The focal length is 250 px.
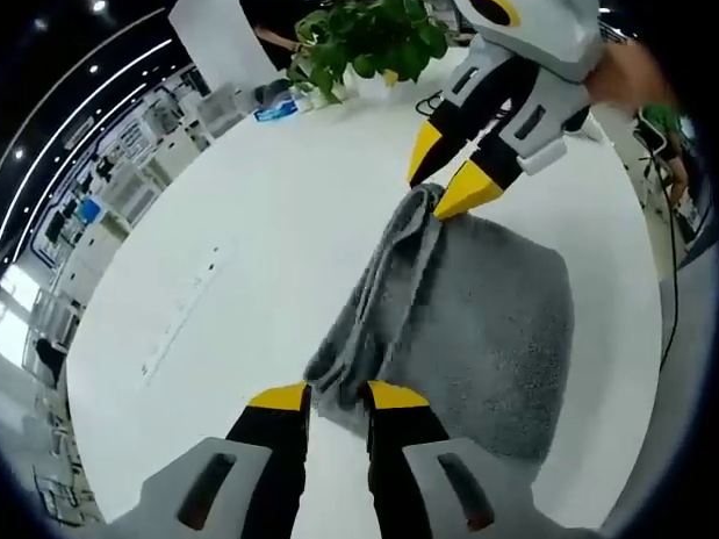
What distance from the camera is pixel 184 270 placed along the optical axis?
0.331 metres

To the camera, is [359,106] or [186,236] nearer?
[186,236]

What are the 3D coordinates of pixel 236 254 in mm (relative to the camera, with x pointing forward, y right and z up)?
(310, -169, 20)

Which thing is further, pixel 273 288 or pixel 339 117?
pixel 339 117

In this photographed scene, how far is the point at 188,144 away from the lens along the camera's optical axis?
5.732 ft

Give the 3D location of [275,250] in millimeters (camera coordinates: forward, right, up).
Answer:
(293, -103, 24)

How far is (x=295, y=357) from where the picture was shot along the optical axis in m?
0.211

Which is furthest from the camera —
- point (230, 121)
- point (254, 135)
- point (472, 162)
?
point (230, 121)

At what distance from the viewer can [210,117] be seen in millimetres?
1776

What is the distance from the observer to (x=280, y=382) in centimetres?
20.0

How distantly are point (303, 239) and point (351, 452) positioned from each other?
0.233 meters

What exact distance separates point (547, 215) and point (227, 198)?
518 millimetres

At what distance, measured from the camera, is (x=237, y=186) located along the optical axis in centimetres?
42.4

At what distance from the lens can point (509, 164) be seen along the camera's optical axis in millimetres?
116

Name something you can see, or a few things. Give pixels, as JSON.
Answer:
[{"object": "grey towel", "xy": [484, 328]}]

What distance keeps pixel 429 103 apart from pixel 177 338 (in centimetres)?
63.2

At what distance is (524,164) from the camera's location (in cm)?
10.9

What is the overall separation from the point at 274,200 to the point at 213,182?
26.4cm
